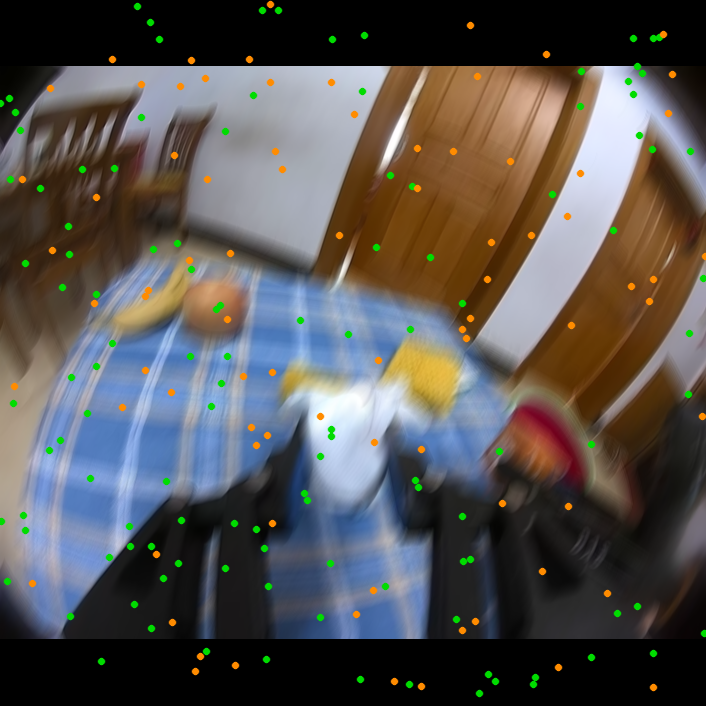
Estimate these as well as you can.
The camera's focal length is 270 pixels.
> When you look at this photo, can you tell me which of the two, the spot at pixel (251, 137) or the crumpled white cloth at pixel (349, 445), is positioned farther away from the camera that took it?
the spot at pixel (251, 137)
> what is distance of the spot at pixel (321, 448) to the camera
around 96 mm
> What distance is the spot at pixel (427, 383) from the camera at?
around 283 mm
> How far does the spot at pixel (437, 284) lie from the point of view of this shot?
around 1554 mm
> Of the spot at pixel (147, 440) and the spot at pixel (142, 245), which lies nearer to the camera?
the spot at pixel (147, 440)
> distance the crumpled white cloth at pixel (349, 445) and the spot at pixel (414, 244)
around 1623 mm
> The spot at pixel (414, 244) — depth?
around 1503 mm
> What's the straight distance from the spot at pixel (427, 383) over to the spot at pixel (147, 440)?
around 272 mm
